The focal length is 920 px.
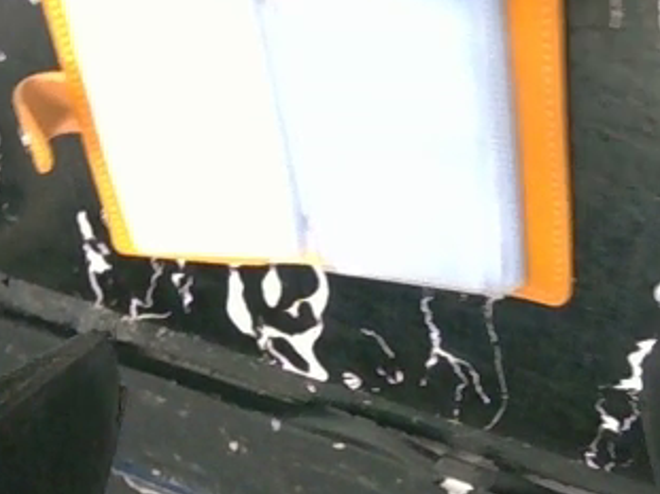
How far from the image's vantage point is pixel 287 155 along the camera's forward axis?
0.883 feet

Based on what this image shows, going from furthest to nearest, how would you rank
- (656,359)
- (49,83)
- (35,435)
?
(49,83)
(656,359)
(35,435)

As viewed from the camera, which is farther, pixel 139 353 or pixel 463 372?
pixel 139 353

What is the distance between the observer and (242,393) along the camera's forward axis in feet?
1.180

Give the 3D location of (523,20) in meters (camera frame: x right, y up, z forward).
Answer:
(0.046, 0.054, 0.217)

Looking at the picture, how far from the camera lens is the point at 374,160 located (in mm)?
254

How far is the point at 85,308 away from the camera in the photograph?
1.230ft

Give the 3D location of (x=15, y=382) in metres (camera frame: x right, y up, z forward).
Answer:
(-0.039, -0.017, 0.117)

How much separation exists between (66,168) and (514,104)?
0.580 feet

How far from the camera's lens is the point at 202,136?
280mm

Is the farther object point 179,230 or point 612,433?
point 179,230

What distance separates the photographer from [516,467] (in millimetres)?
307

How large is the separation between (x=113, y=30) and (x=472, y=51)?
112 mm

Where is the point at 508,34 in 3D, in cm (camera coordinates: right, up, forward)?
(4.3, 5.1, 22.0)

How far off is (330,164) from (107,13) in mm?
79

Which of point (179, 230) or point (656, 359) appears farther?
point (179, 230)

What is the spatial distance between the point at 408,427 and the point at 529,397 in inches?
2.08

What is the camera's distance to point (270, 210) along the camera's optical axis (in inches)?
11.15

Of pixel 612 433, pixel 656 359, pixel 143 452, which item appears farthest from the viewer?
pixel 143 452

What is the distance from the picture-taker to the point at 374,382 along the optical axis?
1.040ft

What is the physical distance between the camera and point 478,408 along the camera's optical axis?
0.300m

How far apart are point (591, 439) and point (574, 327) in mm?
43

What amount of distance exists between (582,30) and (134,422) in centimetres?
27.1
